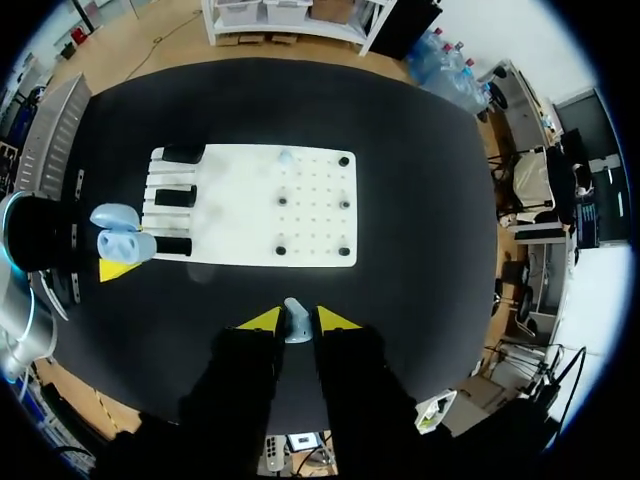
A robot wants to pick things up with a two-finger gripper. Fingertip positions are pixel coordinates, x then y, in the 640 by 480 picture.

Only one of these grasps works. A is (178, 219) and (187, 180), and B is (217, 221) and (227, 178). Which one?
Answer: A

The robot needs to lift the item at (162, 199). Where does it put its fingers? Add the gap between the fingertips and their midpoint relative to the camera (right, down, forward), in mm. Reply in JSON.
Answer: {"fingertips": [[179, 216], [182, 183]], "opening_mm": 43, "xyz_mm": [-159, -42, 232]}

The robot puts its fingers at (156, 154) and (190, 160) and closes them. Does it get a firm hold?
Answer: No

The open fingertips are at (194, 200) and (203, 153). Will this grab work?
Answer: No

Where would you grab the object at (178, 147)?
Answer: [[183, 173], [192, 142]]

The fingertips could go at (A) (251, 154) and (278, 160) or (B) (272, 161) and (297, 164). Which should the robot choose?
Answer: B

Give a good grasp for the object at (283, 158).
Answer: [[271, 160], [298, 164]]

